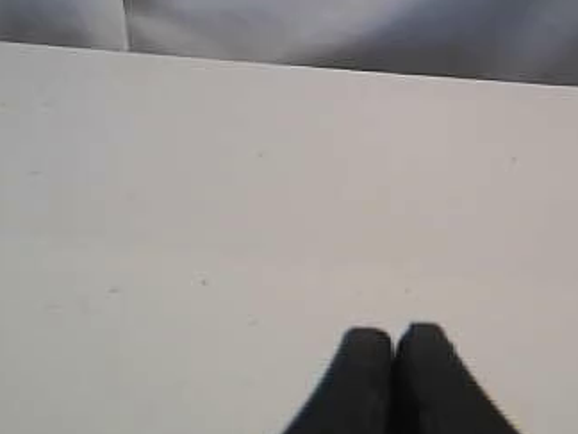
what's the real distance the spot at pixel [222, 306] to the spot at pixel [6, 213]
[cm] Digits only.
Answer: 15
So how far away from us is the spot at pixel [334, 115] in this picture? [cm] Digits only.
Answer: 63
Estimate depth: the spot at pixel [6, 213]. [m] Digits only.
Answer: 0.51
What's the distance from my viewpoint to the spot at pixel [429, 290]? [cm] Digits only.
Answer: 45
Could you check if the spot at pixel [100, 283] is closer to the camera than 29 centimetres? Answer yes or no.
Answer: No
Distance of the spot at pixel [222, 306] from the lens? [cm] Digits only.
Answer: 44
